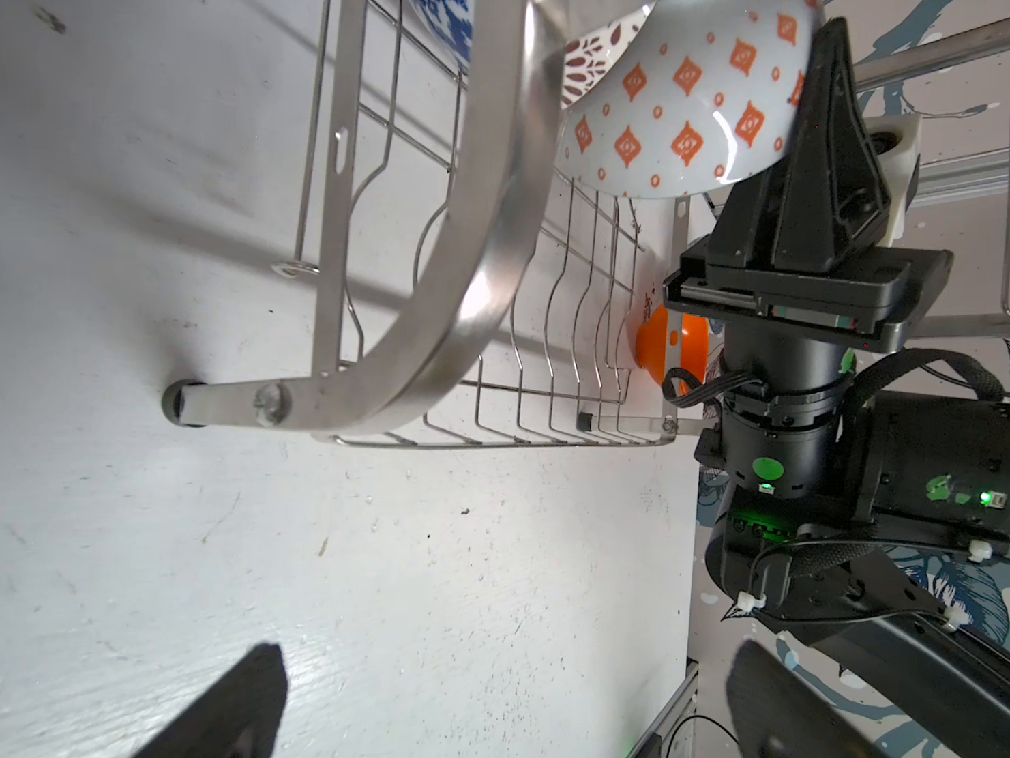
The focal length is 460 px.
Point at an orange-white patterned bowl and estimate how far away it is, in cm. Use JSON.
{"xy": [681, 123], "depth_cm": 16.9}
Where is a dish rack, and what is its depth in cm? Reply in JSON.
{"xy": [495, 311], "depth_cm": 7.9}
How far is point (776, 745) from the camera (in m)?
0.079
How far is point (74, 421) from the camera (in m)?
0.142
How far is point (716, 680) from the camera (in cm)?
77.7
